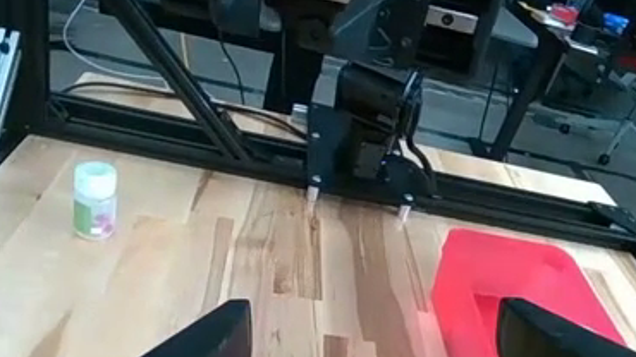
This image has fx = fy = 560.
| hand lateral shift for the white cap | left 20 centimeters |
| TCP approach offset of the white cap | 33 centimeters |
